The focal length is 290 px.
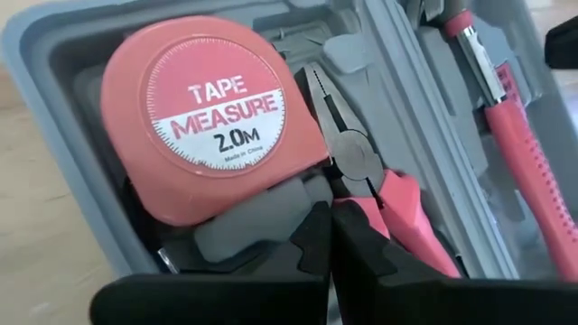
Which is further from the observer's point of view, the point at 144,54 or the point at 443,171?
the point at 443,171

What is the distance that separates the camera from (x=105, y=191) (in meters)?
0.08

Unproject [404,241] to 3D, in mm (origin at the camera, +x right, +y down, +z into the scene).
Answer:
(45, 30, 117)

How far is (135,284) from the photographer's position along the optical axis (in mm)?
35

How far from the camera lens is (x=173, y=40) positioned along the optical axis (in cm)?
8.5

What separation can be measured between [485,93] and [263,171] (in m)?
0.14

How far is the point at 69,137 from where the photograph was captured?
77mm

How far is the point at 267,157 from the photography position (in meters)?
0.09

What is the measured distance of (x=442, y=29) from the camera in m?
0.15

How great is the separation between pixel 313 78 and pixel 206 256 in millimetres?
74

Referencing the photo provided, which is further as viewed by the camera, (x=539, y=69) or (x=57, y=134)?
(x=539, y=69)

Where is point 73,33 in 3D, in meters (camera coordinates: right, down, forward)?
(-0.063, -0.038, 0.084)

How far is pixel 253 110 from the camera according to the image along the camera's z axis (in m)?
0.09

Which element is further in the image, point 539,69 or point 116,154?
point 539,69

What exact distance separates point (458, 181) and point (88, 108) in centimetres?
14.5

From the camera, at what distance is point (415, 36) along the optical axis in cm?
14.5

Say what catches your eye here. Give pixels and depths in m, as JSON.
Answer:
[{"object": "tape measure", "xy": [207, 117], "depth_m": 0.085}, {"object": "pliers", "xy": [379, 189], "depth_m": 0.115}]
